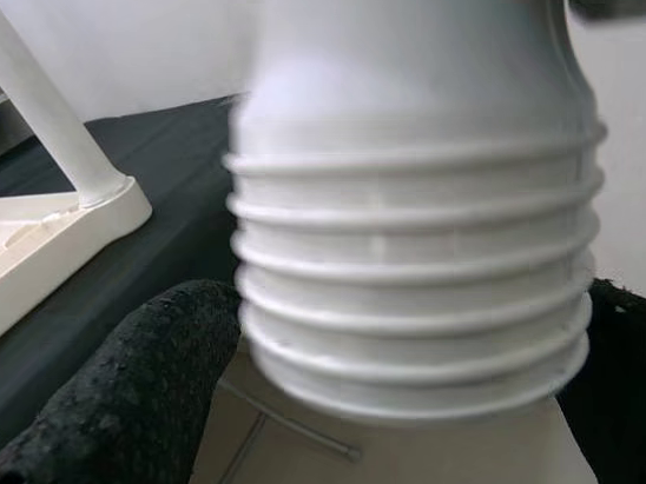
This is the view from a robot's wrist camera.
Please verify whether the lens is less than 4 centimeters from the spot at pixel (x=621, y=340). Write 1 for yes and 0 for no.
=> 0
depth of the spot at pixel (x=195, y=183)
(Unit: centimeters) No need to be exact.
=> approx. 42 centimeters
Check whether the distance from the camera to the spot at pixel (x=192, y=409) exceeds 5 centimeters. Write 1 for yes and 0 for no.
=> 1
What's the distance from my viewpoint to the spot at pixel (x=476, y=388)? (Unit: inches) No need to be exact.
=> approx. 2 inches
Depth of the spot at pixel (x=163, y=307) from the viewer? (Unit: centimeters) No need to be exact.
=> approx. 8 centimeters
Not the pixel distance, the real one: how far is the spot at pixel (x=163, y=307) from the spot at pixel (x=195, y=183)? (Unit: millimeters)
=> approx. 353 millimeters
